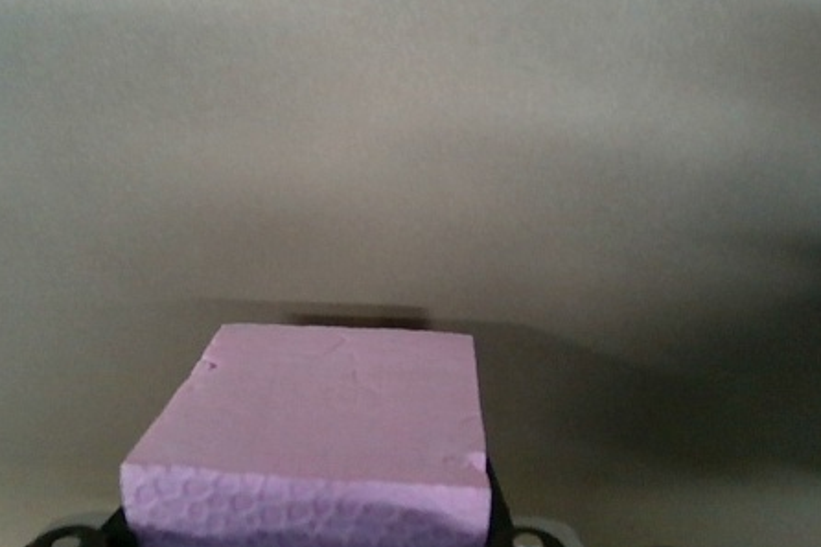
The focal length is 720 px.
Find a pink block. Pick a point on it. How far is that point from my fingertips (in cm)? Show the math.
Where the fingertips would meet: at (329, 498), depth ≈ 16.4 cm
Pink block: at (308, 492), depth ≈ 11.0 cm
Forward = object depth − fingertip depth = 11.0 − 16.4 = -5.4 cm
Right of the fingertips ≈ 0.0 cm
Down from the fingertips ≈ -2.2 cm
Straight-line distance = √(forward² + right² + down²) = √((-5.4)² + 0.0² + (-2.2)²) = 5.8 cm
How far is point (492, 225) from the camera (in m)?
0.185
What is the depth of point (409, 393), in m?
0.138
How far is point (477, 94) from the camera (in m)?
0.176
